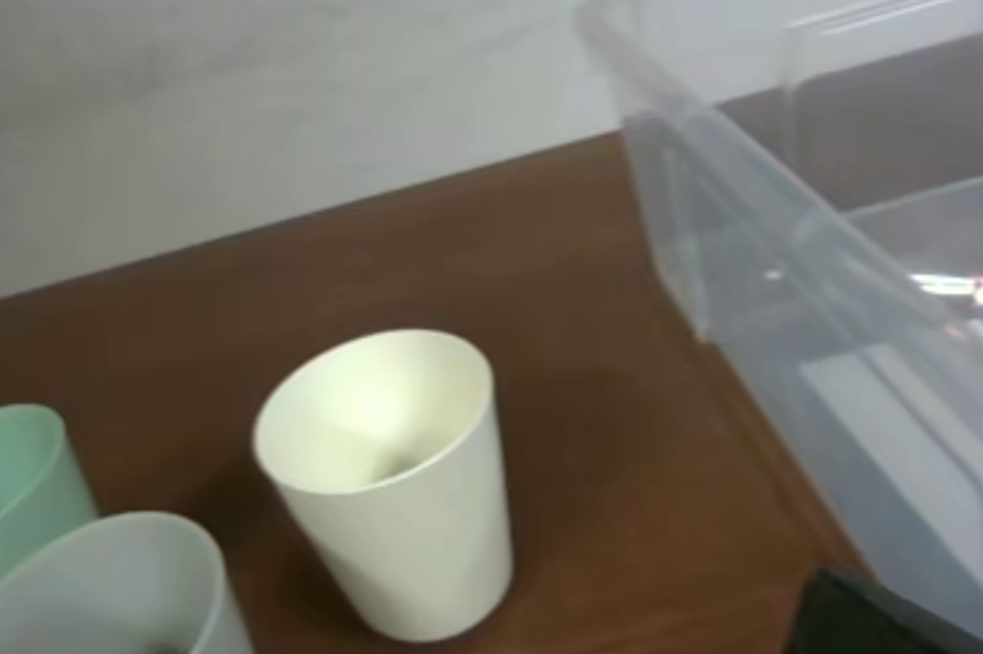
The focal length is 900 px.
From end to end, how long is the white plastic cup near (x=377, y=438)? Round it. approximately 10 centimetres
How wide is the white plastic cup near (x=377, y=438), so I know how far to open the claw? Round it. approximately 6 centimetres
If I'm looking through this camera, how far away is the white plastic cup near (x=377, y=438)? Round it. approximately 32 centimetres
